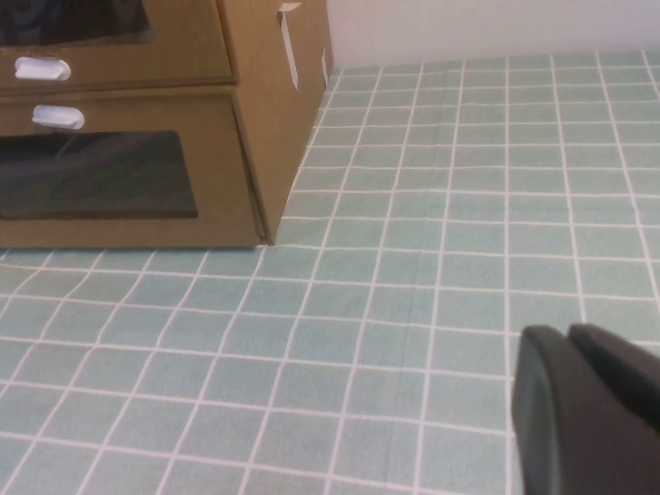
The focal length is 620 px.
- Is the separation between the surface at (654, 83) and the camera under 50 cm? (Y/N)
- N
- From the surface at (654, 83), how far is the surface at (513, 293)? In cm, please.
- 35.9 cm
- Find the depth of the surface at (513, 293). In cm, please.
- 44.4 cm
